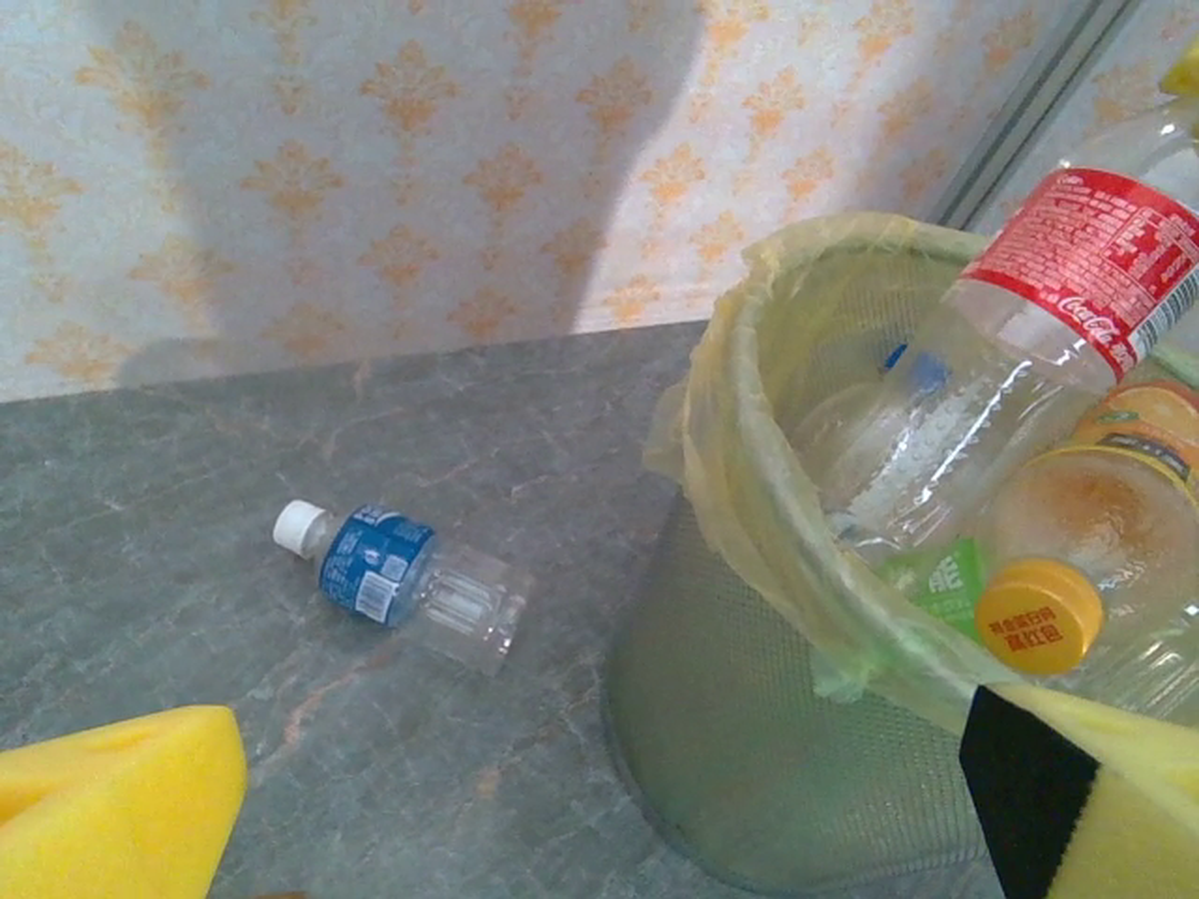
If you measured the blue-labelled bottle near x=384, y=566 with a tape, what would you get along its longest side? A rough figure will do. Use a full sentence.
The length of the blue-labelled bottle near x=384, y=566 is about 16 cm.
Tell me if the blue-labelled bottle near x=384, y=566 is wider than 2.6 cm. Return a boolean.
true
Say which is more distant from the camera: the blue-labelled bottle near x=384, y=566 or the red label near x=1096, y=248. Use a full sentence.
Comparing the red label near x=1096, y=248 and the blue-labelled bottle near x=384, y=566, the more distant object is the blue-labelled bottle.
